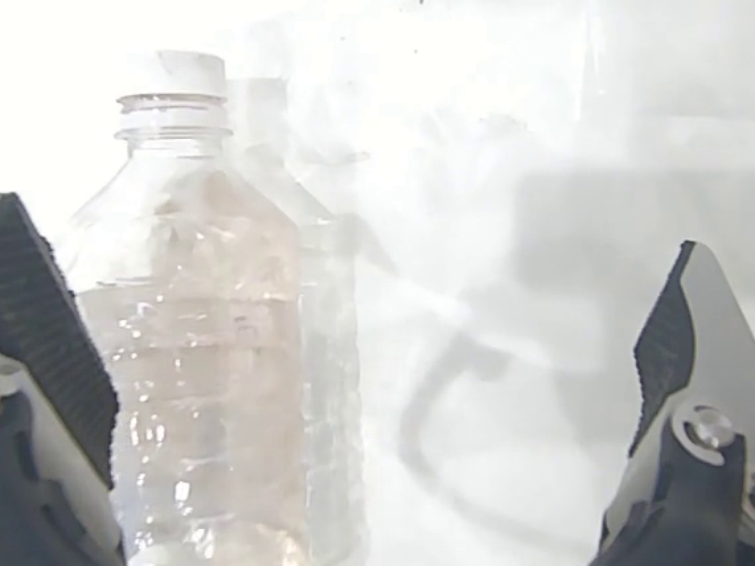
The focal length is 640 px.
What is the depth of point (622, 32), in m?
0.169
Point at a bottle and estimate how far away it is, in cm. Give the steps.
Position in the image: (336, 524)
Edge pixels: (272, 79), (363, 564)
Span in the image = sqrt((363 - 272)^2 + (564 - 79)^2) = 493 px
Actual span: about 16.1 cm
Depth = focal length * actual span / span in the image = 640 * 16.1 / 493 = 20.9 cm
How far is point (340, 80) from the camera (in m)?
0.192
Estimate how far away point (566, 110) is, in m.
0.175
